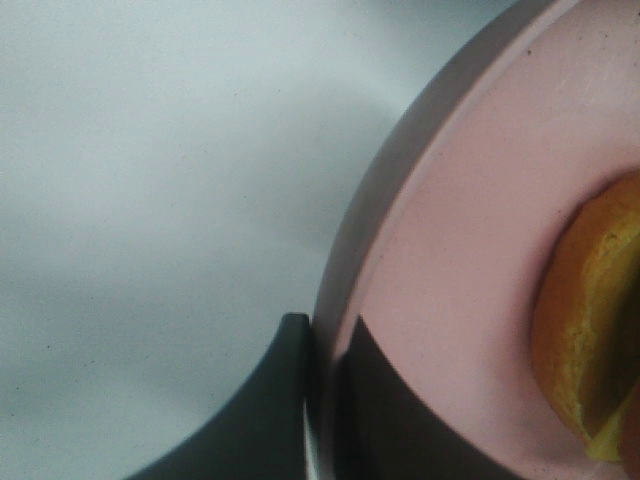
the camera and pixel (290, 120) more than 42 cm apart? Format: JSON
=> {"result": false}
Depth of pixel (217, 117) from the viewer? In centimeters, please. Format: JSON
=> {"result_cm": 24.7}
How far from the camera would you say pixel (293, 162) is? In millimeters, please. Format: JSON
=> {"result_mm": 276}
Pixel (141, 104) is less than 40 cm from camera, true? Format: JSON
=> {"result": true}
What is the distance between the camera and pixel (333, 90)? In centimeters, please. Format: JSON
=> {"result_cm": 27.8}
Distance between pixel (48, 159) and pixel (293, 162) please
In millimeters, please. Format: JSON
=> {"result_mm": 118}
